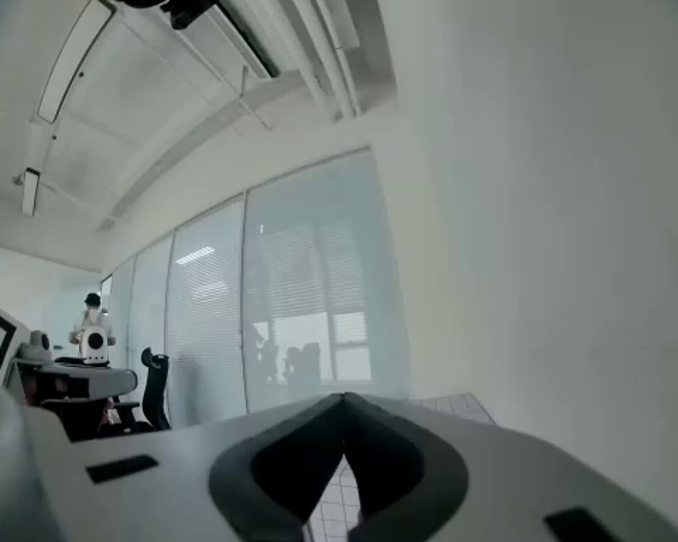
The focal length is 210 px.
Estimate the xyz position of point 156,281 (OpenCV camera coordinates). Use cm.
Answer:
(-189.6, 7.1, 182.3)

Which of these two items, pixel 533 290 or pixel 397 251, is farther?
pixel 397 251

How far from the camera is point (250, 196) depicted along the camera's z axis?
5.234 ft

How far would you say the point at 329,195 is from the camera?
1.355 meters

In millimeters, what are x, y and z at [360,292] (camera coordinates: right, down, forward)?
(118, 117, 1131)

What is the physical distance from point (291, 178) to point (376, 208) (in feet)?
2.296

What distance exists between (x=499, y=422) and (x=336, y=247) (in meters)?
1.108

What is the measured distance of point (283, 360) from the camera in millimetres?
1176

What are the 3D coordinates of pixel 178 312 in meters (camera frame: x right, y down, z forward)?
(-1.405, 0.337, 1.590)

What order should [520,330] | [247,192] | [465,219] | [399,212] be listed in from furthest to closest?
[247,192]
[399,212]
[465,219]
[520,330]

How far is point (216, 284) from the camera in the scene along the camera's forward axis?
4.908 feet

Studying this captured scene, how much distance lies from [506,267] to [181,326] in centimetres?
212.5

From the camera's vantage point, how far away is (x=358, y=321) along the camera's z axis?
109.7cm

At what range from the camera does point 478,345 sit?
713 millimetres

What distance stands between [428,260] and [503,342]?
61.3 centimetres

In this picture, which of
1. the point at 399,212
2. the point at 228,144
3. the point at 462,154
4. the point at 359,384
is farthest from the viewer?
the point at 228,144

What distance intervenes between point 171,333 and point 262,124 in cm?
205.0

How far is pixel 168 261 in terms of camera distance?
1805 mm

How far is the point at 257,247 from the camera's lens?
56.71 inches

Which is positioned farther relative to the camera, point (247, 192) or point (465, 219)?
point (247, 192)

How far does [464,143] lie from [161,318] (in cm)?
249.5

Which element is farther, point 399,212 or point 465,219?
point 399,212

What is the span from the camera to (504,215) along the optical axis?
41.6cm
